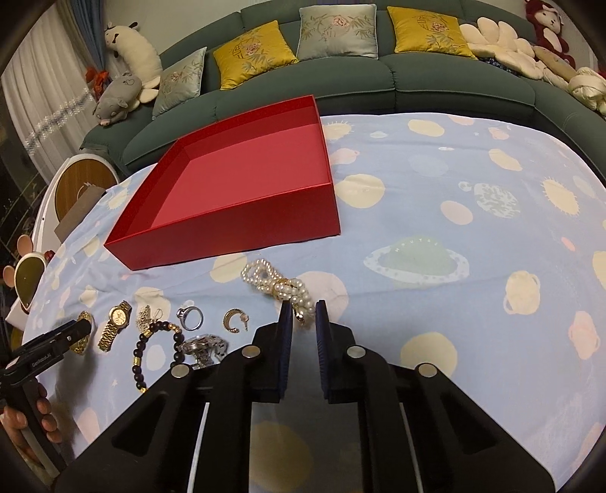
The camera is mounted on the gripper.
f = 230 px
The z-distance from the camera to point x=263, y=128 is three hundred twenty-seven millimetres.
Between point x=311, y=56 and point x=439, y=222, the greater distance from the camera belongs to point x=311, y=56.
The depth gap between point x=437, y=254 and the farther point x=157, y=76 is nine hundred seventy-five millimetres.
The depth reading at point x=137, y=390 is one hundred twenty-six millimetres.
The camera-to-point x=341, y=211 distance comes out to one hundred ninety-three millimetres.
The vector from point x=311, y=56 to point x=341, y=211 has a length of one thousand one hundred fifty-six millimetres.
